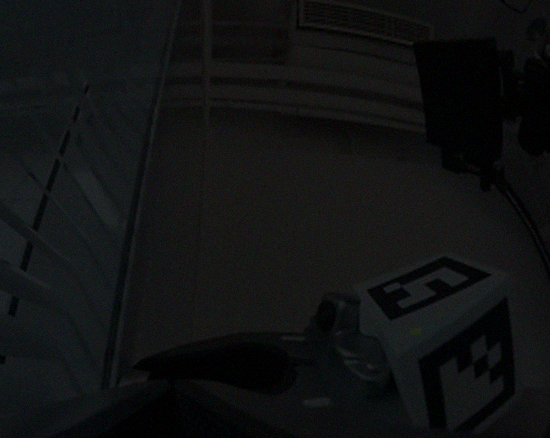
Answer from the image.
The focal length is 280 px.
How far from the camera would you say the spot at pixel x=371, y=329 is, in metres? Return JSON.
{"estimate_m": 0.14}
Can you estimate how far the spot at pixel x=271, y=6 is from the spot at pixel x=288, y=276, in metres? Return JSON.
{"estimate_m": 1.52}
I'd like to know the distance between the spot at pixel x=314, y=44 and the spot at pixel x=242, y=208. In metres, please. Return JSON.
{"estimate_m": 1.02}
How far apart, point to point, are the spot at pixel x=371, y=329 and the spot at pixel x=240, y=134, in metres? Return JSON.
{"estimate_m": 1.87}
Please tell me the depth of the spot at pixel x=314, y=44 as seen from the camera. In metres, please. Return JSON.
{"estimate_m": 1.55}
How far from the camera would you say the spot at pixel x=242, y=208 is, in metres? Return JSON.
{"estimate_m": 1.69}
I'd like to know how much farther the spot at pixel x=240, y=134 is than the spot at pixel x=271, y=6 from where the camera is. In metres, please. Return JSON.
{"estimate_m": 0.41}
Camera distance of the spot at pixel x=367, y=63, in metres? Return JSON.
{"estimate_m": 1.73}
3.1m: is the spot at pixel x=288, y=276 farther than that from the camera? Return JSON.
{"estimate": false}
